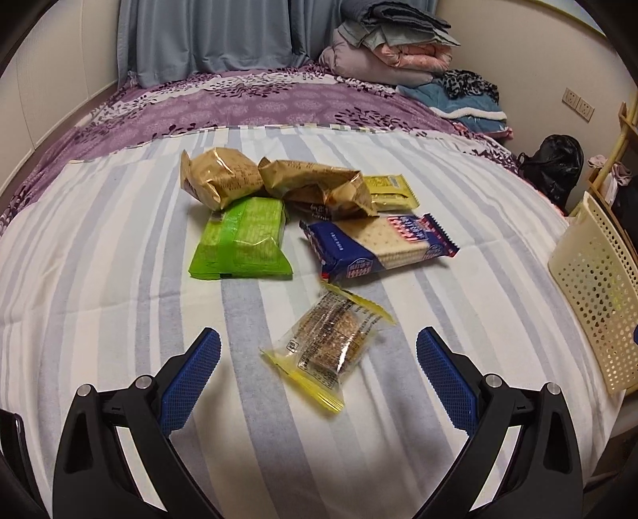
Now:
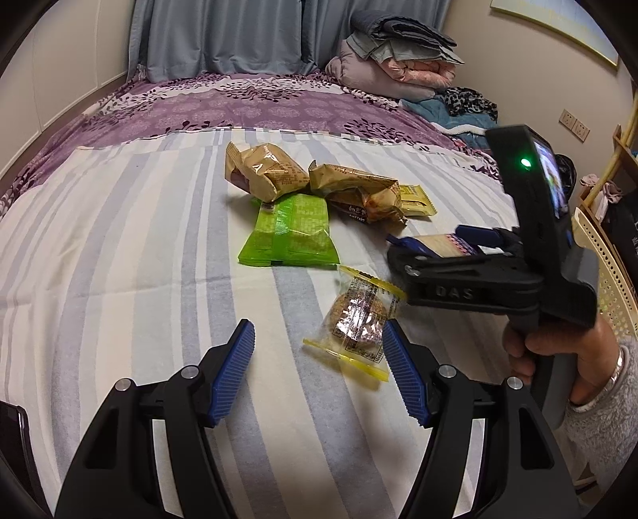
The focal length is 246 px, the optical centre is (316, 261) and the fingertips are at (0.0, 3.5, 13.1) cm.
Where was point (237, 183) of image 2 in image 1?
[189, 192]
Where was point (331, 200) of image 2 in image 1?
[290, 199]
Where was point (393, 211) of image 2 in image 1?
[357, 208]
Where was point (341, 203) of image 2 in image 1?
[302, 202]
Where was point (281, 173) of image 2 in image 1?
[228, 178]
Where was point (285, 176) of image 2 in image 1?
[232, 181]
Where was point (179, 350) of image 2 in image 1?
[133, 366]
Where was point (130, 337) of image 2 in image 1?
[96, 352]
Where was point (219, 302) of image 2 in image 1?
[169, 318]
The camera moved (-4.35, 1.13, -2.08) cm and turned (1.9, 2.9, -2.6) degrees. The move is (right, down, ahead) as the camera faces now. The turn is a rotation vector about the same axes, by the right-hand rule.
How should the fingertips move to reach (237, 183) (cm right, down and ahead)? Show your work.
Match in image 1: (189, 192)
Lens distortion: too large to triangulate
Estimated depth: about 19.8 cm
Right of the camera: about -6.9 cm
Down from the camera: about -6.8 cm
Offset = (right, down, depth) - fingertips = (-6.9, -6.8, 19.8) - (0.0, 3.5, 13.1) = (-6.9, -10.3, 6.7) cm
Between the fingers? no
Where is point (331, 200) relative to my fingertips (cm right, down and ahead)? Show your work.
Match in image 1: (290, 199)
Lens distortion: small
With the camera's turn undone = (290, 199) rotated by (-1.9, -2.9, 2.6) degrees = (280, 206)
Shift in x = 280 - 331 = -51 px
Pixels from centre = 280 - 316 = -36 px
Depth = (focal length * move right - pixels from centre * move ahead) / shift = (246 * (-4.35) - (-36) * (-2.08)) / (-51) = (-1070.1 - 74.88) / (-51) = -1144.98 / (-51) = 22.5 cm
Right of the camera: about 1.4 cm
Down from the camera: about -5.7 cm
Offset = (right, down, depth) - fingertips = (1.4, -5.7, 22.5) - (0.0, 3.5, 13.1) = (1.4, -9.2, 9.4) cm
Between the fingers? no
